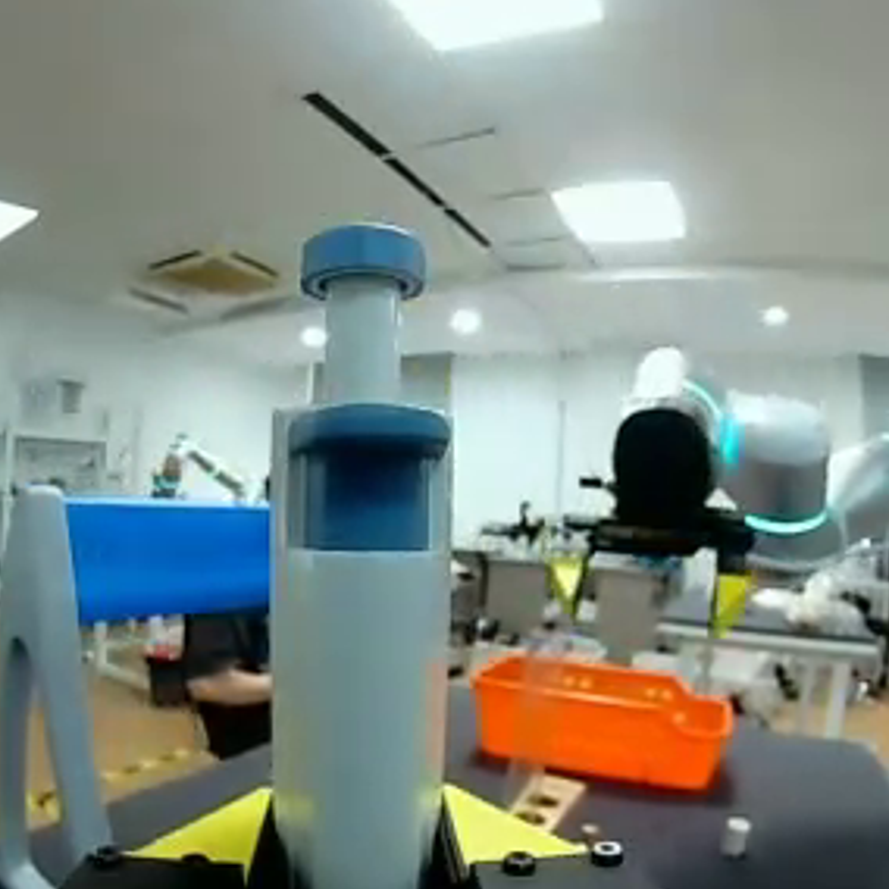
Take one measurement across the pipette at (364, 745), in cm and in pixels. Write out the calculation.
Real size ≈ 2.3 cm
Opposite edges: (273, 745), (442, 745)
Size in the image = 442 - 273 = 169 px
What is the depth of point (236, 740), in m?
1.696
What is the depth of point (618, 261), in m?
3.539
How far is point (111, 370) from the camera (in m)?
5.012
